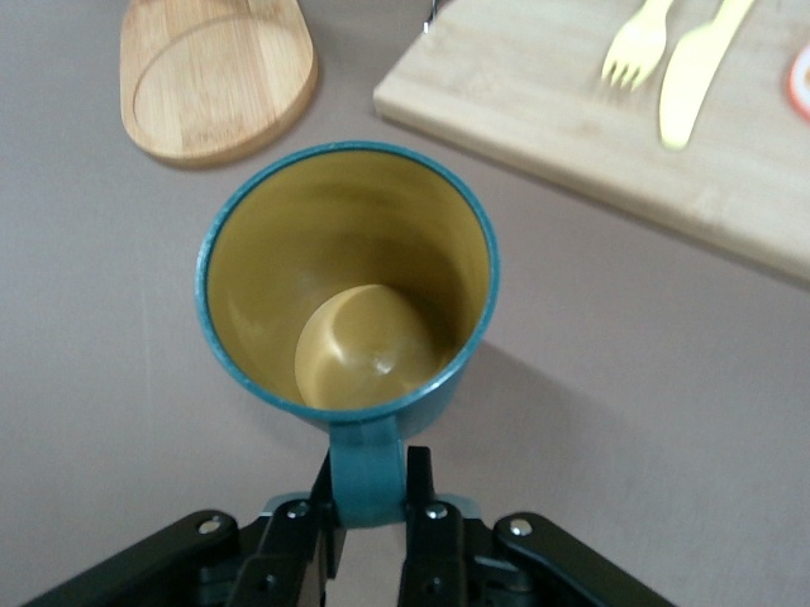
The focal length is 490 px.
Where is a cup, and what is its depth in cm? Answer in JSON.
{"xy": [347, 264], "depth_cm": 18.5}
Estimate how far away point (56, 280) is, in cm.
29.2
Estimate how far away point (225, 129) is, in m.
0.30
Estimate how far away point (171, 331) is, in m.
0.26
